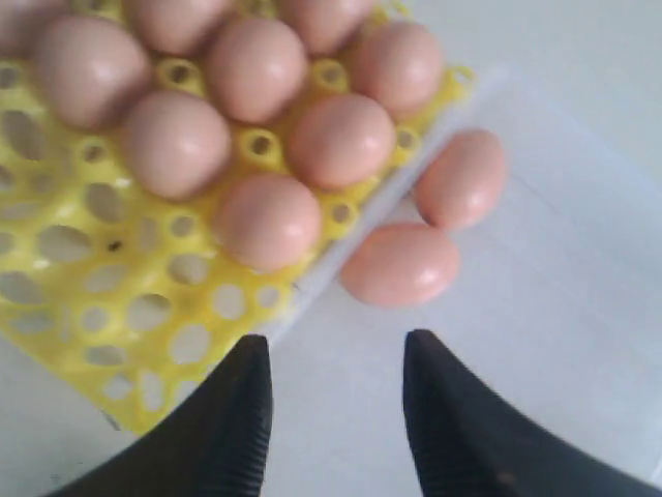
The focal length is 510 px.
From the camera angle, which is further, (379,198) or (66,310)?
(379,198)

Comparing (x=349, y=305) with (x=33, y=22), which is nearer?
(x=33, y=22)

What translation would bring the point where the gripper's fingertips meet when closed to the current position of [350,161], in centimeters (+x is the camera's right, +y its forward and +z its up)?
(0.7, 9.3, 6.2)

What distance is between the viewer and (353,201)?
227 mm

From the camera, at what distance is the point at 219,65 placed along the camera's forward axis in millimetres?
208

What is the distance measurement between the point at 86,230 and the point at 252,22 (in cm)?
11.8

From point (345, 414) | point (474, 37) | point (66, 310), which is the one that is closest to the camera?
point (66, 310)

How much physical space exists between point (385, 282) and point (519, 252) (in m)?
0.103

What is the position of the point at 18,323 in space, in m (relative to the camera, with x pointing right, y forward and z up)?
(-0.132, 0.219, -0.040)

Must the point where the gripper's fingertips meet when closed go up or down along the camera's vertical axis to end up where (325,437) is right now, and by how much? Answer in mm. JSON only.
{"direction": "down", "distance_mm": 71}

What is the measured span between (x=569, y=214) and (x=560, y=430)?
120 millimetres

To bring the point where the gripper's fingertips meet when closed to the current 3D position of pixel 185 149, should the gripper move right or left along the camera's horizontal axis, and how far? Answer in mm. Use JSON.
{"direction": "left", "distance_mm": 56}

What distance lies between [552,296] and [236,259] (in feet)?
0.604

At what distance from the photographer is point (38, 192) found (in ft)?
0.709

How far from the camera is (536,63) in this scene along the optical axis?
1.033 ft

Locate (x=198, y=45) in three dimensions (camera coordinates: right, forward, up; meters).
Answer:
(-0.056, 0.219, 0.078)

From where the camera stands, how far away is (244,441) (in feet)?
0.298

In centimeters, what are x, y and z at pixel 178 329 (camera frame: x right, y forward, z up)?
(-6.9, 23.3, -4.6)

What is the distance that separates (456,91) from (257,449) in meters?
0.205

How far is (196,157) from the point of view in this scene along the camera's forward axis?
19.7 cm

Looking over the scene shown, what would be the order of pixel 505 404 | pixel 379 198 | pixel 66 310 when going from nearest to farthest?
pixel 505 404 < pixel 66 310 < pixel 379 198

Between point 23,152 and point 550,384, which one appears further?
point 550,384

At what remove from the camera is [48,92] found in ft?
0.644

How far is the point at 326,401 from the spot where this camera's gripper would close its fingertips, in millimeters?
150

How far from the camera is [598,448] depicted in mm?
282

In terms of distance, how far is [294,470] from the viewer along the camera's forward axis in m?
0.253

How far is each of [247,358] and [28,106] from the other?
168 mm
